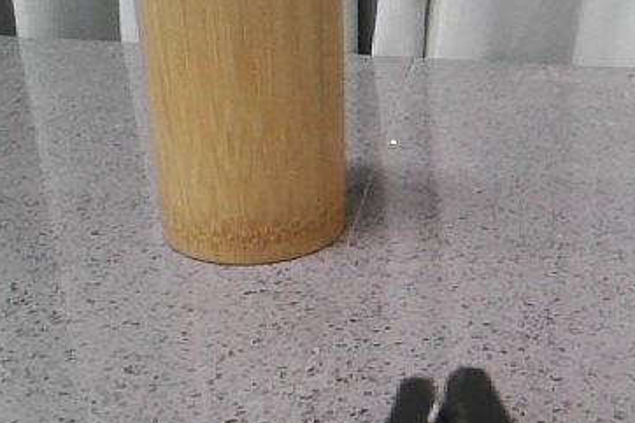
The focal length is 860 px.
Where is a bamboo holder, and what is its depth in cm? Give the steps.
Pixel: (241, 85)
Edges: (148, 91), (344, 84)
Apparent span = sqrt((344 - 148)**2 + (91 - 84)**2) = 196 px
True span ~ 7.6 cm
Distance = focal length * true span / apparent span = 860 * 7.6 / 196 = 33.3 cm
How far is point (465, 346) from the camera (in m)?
0.302
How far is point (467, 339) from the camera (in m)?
0.306
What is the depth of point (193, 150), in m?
0.331
